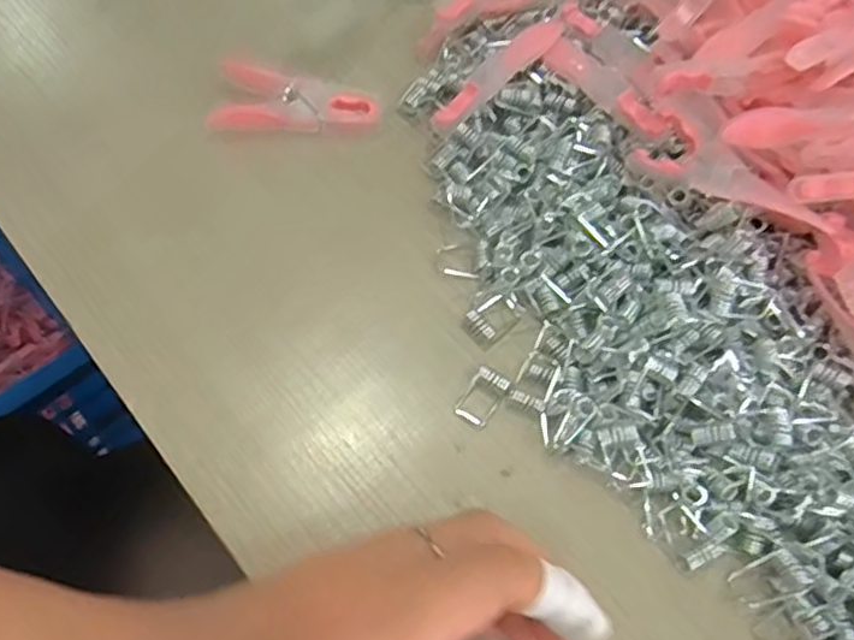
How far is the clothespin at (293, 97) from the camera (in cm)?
33.2
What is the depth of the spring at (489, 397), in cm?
27.7
